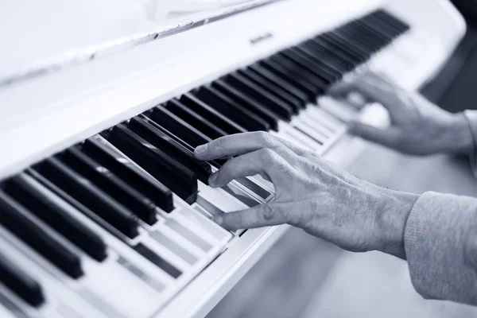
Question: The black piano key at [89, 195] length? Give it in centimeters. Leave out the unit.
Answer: 8.5

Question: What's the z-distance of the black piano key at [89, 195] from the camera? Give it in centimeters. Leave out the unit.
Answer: 48.9

